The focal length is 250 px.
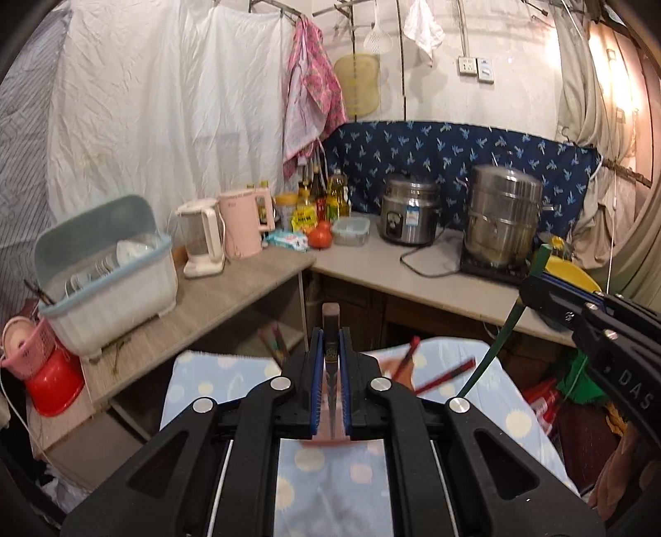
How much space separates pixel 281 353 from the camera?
28.8 centimetres

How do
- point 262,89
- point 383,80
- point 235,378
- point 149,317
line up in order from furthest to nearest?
point 383,80 > point 262,89 > point 149,317 > point 235,378

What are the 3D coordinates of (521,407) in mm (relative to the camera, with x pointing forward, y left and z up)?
(341, -378, -275)

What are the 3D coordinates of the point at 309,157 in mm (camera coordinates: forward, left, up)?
(1230, 112, 575)

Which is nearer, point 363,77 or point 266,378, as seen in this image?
point 266,378

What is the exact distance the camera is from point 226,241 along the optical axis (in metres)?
0.837

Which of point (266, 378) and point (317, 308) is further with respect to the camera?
point (317, 308)

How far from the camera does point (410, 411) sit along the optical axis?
0.063 metres

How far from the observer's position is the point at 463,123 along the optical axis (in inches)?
34.18

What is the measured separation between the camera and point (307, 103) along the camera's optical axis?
3.524 ft

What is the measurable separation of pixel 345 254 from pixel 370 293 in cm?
17.4

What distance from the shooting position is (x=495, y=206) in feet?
2.121

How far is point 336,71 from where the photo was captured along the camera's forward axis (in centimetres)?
113.3

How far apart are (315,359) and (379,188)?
4.238 ft

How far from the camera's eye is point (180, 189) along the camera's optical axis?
0.746 meters

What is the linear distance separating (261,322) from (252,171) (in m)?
0.666

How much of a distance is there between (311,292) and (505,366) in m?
0.842
